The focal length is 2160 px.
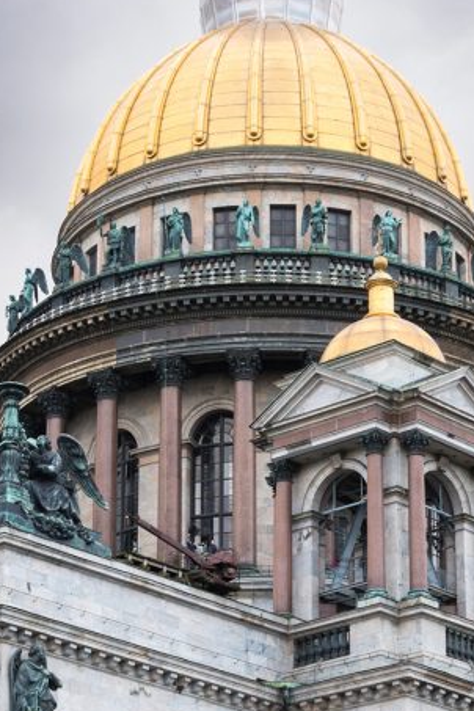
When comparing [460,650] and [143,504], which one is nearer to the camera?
[460,650]

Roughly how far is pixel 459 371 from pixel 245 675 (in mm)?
8174

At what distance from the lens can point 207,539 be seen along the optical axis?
53889mm

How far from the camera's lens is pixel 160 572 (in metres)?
49.1

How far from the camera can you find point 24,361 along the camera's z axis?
58.6 metres

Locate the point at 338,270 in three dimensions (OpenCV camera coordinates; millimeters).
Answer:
(2589, -2158, 55480)

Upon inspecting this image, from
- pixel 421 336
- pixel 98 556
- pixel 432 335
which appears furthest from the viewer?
pixel 432 335

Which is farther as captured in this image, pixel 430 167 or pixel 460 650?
pixel 430 167

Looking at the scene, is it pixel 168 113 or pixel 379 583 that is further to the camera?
pixel 168 113

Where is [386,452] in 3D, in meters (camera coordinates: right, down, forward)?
(3.06, 1.98, 43.97)

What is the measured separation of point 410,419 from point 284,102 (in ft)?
57.6

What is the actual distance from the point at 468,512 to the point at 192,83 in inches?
775

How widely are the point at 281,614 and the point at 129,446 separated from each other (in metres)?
13.9

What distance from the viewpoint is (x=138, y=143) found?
198 feet

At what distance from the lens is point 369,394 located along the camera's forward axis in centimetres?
4401

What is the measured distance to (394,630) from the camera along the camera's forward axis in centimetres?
4166

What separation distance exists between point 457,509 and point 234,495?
30.4 feet

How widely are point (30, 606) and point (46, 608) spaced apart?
396mm

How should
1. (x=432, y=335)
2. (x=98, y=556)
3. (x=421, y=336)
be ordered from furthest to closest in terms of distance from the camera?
(x=432, y=335)
(x=421, y=336)
(x=98, y=556)

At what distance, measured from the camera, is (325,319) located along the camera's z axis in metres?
54.8

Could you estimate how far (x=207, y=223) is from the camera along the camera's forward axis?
5791 centimetres

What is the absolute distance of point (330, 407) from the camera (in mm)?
44816

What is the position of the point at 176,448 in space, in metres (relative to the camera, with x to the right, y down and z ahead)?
(-1.52, 2.32, 54.28)
